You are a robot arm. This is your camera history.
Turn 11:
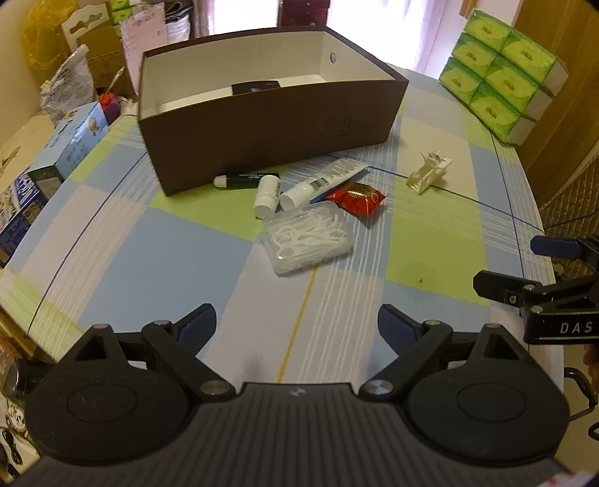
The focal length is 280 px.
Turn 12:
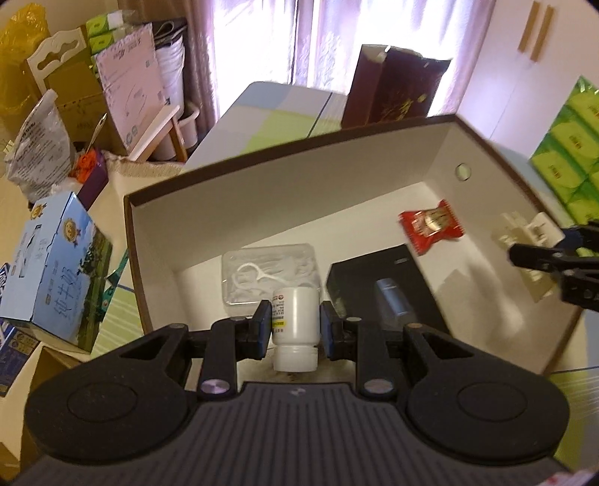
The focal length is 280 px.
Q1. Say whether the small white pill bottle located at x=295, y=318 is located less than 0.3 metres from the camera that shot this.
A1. Yep

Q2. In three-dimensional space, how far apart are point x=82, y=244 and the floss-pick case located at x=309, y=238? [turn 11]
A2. 0.279 metres

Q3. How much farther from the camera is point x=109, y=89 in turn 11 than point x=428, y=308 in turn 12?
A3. 0.649 metres

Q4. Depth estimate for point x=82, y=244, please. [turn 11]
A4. 0.272 metres

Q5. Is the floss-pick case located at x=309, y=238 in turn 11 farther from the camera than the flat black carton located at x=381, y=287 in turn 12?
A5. Yep

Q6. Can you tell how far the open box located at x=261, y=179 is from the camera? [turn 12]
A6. 0.213 metres

